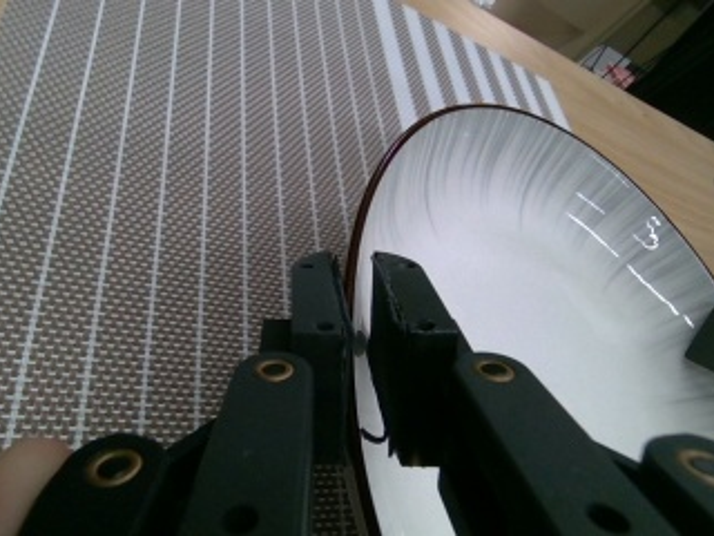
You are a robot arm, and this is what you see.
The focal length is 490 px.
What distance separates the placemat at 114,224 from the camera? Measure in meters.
0.123 m.

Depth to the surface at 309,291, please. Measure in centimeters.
About 8.8 cm from the camera.

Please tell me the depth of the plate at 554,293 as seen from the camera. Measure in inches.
Close to 7.8 in.

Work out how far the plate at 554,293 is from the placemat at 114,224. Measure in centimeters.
They're about 16.1 cm apart.

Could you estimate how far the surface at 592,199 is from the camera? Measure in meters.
The depth is 0.205 m.

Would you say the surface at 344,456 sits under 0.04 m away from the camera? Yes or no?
no

